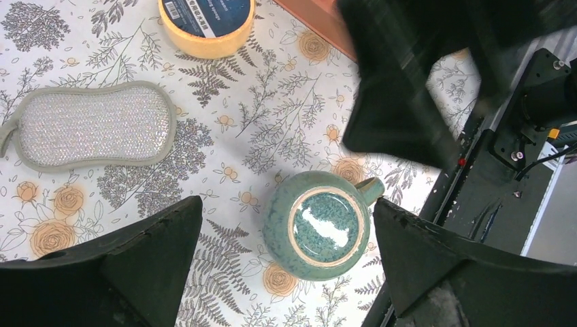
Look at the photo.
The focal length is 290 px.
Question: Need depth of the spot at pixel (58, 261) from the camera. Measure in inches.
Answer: about 2.6 in

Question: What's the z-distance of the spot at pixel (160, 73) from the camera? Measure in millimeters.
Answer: about 337 mm

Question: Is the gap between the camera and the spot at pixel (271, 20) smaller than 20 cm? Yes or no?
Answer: no

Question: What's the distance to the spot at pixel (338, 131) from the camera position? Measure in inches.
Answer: about 14.6 in

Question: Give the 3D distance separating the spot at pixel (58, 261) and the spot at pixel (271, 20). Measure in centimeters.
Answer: about 37.3 cm

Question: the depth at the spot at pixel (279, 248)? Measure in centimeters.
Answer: about 25.6 cm

